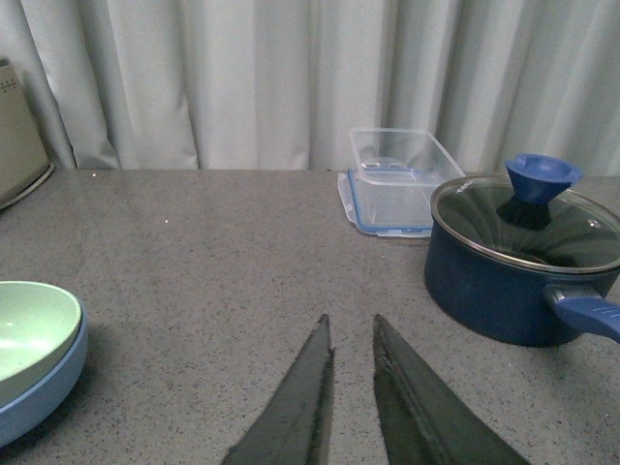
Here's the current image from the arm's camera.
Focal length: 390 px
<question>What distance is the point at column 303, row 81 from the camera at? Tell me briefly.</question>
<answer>Maybe 616 mm.</answer>
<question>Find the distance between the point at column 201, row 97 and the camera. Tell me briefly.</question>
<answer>628 mm or so.</answer>
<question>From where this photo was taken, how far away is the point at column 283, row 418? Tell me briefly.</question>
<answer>It's 65 mm away.</answer>
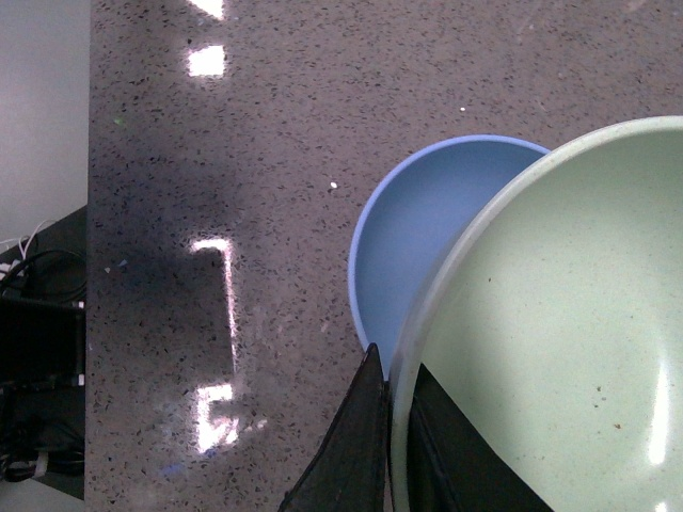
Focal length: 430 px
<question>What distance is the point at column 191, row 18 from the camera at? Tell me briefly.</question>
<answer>Maybe 250 mm.</answer>
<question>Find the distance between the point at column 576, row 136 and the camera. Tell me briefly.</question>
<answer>266 mm or so.</answer>
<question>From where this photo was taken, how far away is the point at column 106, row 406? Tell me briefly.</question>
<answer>It's 201 mm away.</answer>
